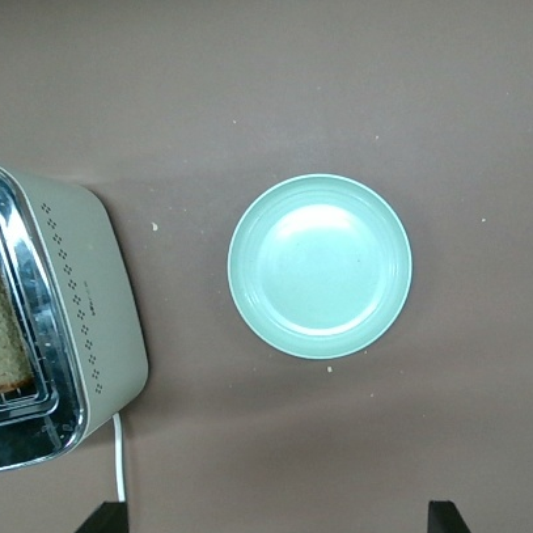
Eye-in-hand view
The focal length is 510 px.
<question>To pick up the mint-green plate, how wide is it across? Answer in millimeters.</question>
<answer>about 198 mm</answer>
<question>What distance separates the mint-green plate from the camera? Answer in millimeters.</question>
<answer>about 560 mm</answer>
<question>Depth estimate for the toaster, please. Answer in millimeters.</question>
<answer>about 405 mm</answer>
